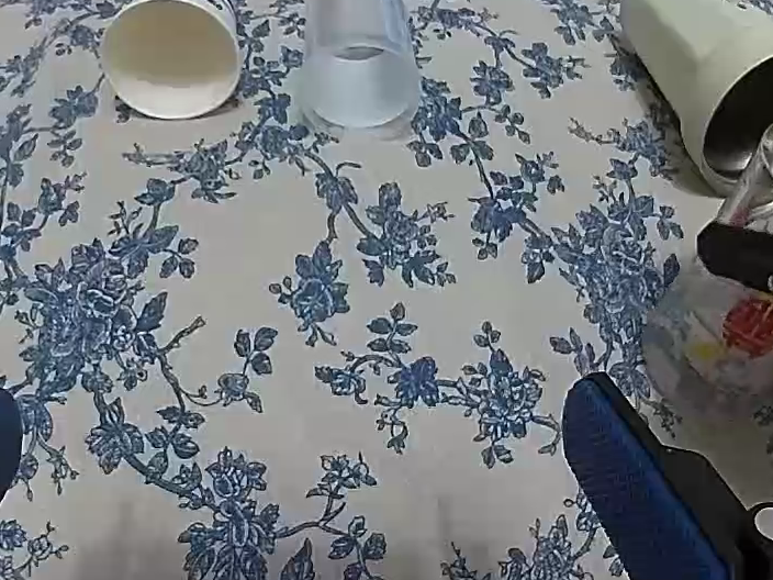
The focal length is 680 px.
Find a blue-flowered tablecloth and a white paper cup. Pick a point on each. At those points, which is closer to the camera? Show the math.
Blue-flowered tablecloth: pixel (187, 283), depth: about 27.8 cm
White paper cup: pixel (176, 47), depth: about 32.9 cm
Compare the depths: 27.8 < 32.9
Answer: blue-flowered tablecloth
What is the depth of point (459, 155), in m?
0.329
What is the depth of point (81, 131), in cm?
34.5
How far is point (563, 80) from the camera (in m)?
0.373
